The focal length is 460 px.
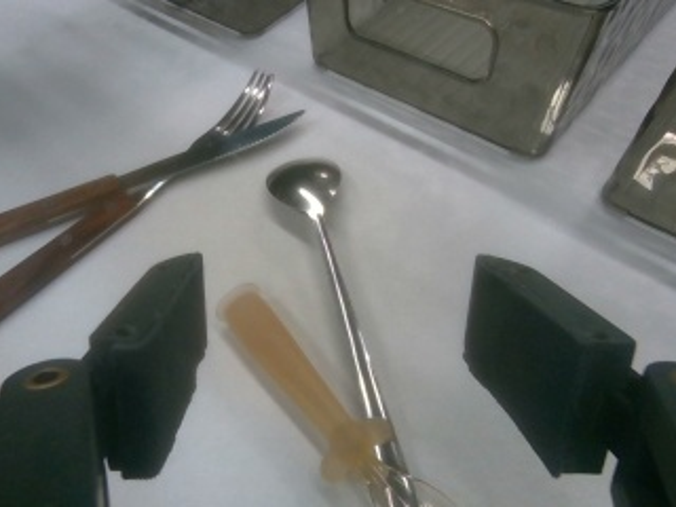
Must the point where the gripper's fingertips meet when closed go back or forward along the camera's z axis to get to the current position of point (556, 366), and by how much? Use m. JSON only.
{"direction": "back", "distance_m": 0.039}

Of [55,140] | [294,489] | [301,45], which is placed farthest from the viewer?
[301,45]

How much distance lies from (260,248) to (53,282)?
0.334 ft

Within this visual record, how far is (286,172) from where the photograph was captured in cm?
23.2

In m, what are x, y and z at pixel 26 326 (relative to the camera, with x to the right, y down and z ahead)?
(-0.142, 0.033, 0.196)

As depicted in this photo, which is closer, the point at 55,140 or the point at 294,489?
the point at 294,489

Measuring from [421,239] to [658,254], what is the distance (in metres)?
0.096

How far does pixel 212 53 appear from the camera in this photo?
0.306 metres

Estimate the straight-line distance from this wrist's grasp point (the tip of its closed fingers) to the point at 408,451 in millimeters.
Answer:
85

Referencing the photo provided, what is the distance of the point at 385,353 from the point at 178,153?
0.162m

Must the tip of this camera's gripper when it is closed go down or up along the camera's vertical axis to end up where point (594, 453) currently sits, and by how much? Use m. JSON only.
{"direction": "down", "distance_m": 0.024}

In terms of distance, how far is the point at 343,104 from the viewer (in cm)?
26.9

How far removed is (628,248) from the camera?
0.206 metres

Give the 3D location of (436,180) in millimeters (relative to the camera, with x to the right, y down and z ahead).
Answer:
(48, -36, 232)

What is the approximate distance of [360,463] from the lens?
14.9 centimetres

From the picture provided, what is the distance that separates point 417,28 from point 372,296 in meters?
0.129

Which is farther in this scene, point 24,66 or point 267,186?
point 24,66

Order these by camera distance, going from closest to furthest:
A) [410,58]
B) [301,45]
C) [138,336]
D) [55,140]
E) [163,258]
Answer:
[138,336]
[163,258]
[410,58]
[55,140]
[301,45]

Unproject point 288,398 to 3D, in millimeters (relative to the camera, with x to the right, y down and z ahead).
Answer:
(-19, 56, 175)

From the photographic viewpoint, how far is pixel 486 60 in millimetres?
209

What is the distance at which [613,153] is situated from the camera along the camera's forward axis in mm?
236

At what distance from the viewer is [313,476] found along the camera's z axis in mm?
160

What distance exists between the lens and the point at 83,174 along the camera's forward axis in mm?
249

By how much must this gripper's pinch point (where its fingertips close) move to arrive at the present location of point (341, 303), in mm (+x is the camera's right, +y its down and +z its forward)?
(3, 14, 79)

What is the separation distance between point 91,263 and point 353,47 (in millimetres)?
181

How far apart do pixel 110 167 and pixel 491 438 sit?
231 millimetres

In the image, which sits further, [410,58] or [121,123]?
[121,123]
